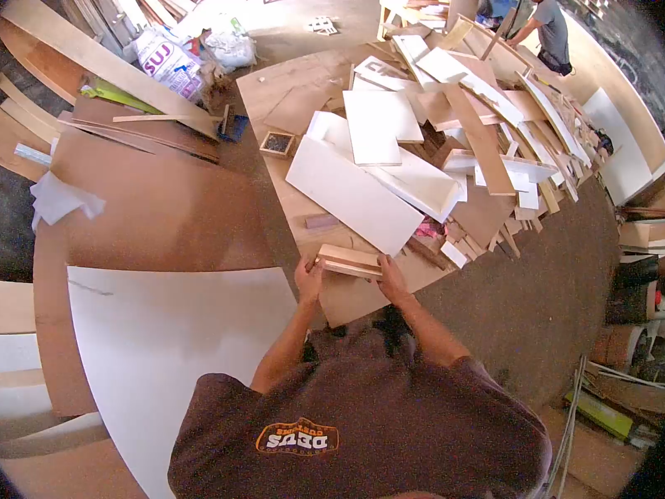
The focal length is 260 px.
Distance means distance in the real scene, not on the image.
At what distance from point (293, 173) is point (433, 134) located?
0.528 metres

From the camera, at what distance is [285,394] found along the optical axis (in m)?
0.373

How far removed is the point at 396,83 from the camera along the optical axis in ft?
2.768

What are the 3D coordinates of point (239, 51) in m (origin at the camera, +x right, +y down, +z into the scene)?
(-0.857, -1.867, 1.744)

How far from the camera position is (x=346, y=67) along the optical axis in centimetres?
98.8

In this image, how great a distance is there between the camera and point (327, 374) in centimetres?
40.7

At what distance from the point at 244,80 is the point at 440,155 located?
3.075ft

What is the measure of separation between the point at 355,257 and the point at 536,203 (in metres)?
0.703

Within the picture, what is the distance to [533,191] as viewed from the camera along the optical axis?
69.6cm

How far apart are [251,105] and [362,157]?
60.0 cm

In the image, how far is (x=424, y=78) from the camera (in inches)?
30.88

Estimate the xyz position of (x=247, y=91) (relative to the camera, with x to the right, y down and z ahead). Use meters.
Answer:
(-0.384, -0.720, 0.956)

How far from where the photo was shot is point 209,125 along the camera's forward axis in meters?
1.715

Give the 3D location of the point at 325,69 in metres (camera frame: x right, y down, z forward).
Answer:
(-0.025, -0.850, 0.989)

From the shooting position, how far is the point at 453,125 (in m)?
0.703

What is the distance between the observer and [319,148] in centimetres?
73.9
